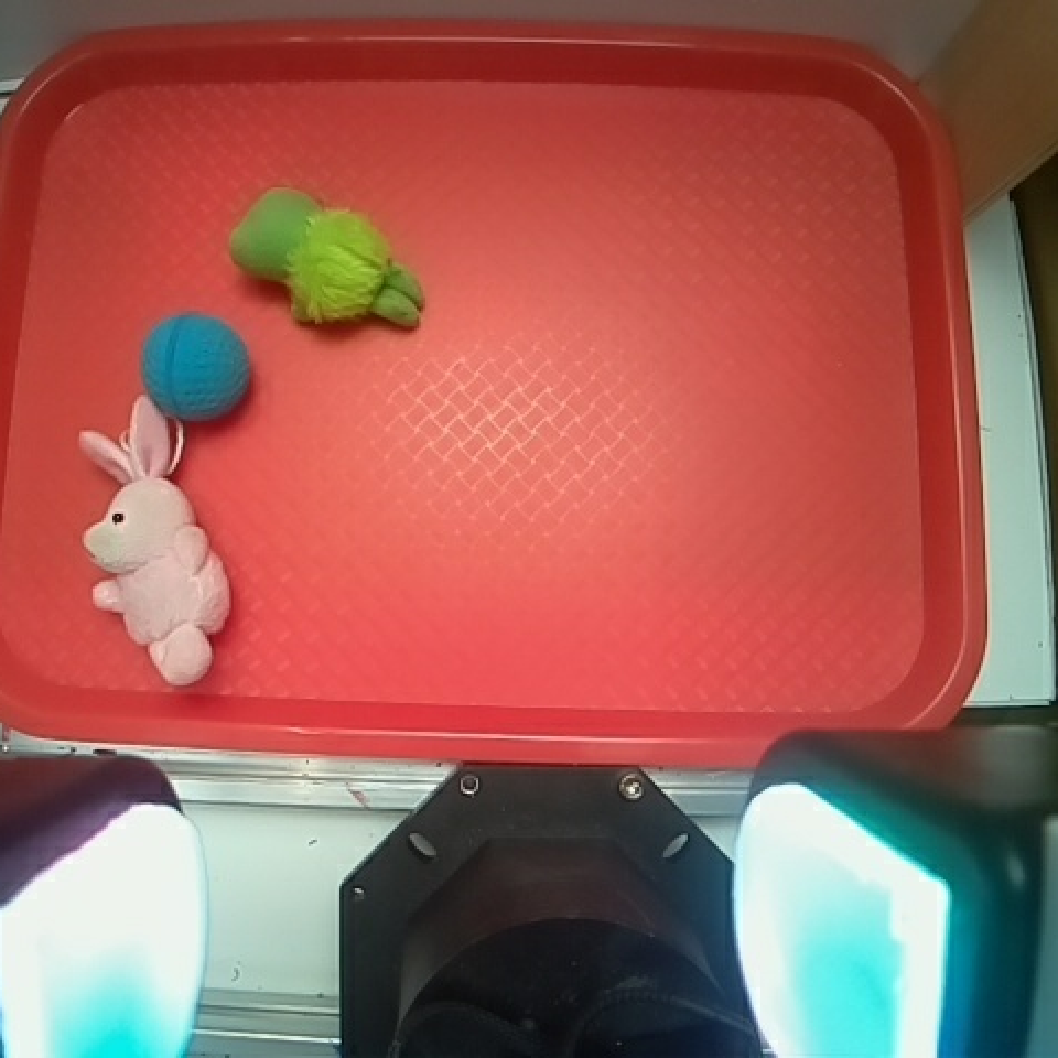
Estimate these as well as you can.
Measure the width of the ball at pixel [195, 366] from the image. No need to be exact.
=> approx. 43 mm
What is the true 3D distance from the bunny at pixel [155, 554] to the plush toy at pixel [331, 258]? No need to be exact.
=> approx. 140 mm
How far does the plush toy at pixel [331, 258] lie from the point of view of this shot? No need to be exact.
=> approx. 297 mm
